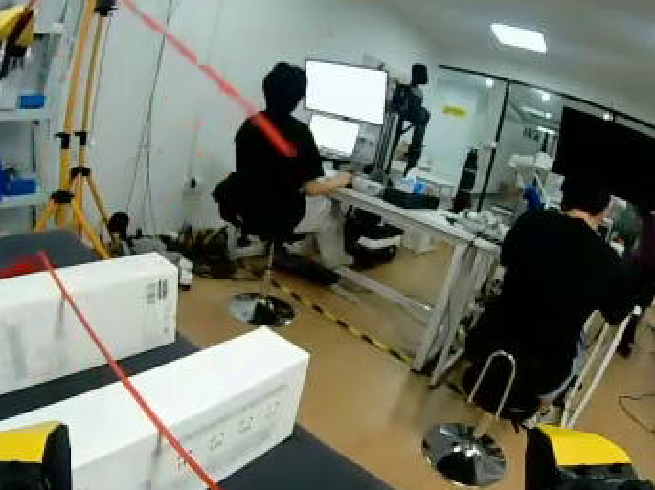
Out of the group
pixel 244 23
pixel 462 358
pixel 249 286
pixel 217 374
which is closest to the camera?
pixel 217 374

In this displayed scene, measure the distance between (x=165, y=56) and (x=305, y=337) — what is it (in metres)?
2.080

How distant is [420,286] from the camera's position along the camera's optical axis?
3193 millimetres

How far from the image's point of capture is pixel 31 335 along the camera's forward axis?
1.090 feet

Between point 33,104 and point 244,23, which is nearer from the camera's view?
point 33,104

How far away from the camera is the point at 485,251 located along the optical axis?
163.1 centimetres

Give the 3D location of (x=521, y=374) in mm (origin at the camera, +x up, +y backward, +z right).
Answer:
(-384, -1080, 594)

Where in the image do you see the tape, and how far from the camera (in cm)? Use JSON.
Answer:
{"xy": [127, 383], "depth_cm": 26.4}

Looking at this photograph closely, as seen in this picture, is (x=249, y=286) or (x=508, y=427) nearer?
(x=508, y=427)

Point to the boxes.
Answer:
(71, 322)

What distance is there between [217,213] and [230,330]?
1579 mm

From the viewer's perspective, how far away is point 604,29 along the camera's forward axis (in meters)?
2.629

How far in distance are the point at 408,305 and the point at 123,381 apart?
90.52 inches

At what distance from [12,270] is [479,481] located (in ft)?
5.209

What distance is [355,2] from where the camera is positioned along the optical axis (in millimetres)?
3779

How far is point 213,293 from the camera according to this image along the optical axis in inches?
89.56

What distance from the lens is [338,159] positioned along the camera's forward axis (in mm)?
2534

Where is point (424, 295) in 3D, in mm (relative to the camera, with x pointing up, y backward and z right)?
(-383, -3018, 742)

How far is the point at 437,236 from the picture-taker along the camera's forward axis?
175.9cm
